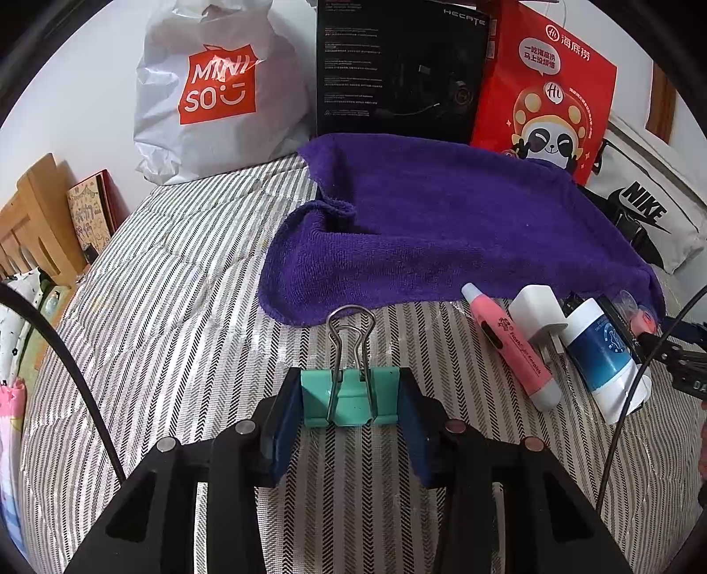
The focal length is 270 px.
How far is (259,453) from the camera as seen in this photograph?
0.065m

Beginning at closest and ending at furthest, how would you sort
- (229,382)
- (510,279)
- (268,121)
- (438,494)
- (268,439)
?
1. (268,439)
2. (438,494)
3. (229,382)
4. (510,279)
5. (268,121)

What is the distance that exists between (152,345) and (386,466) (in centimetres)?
14.6

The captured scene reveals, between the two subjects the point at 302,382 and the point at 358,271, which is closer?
the point at 302,382

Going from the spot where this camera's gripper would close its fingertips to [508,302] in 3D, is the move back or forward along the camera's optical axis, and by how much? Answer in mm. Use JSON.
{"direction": "forward", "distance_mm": 27}

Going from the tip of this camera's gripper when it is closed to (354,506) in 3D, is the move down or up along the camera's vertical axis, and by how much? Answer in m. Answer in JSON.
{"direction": "down", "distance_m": 0.047}

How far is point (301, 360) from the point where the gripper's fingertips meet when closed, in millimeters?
25

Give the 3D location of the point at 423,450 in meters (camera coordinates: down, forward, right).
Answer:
(0.040, 0.066, 0.021)

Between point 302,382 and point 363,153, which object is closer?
point 302,382

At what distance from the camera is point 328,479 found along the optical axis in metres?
0.096

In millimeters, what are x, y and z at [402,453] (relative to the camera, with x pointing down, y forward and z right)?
(63, 103, 23)

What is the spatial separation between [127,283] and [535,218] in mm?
389

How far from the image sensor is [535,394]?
0.111 meters

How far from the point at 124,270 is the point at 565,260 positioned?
33.9 cm

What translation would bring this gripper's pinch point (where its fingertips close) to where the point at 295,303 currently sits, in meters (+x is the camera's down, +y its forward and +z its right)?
(-0.036, 0.010, -0.028)

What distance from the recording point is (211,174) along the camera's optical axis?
27.3cm

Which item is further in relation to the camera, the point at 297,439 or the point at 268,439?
the point at 297,439

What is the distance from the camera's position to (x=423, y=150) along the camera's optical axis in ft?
0.865

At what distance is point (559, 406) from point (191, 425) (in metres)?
0.195

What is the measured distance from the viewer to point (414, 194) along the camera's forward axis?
230 millimetres

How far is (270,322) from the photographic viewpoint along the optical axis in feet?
0.479

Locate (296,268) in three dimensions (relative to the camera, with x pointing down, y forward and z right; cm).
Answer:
(-1.9, 13.7, -2.7)

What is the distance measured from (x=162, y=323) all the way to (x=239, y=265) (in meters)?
0.067

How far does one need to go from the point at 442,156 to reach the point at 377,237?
0.213 m

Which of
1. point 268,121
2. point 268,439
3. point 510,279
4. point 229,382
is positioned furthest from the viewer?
point 268,121

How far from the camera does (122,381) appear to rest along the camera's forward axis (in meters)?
0.115

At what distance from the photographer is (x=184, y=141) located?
21.8 cm
